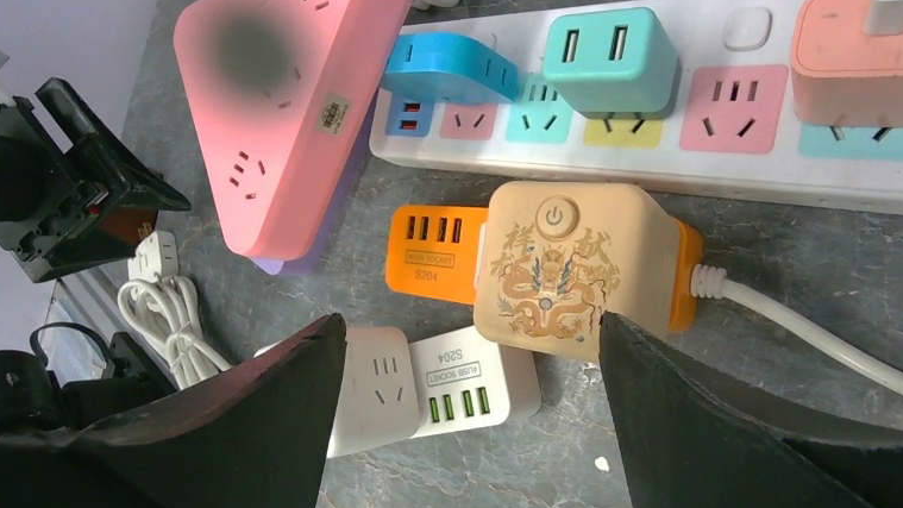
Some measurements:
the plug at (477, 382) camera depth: 25 centimeters
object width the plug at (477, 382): 6 centimeters
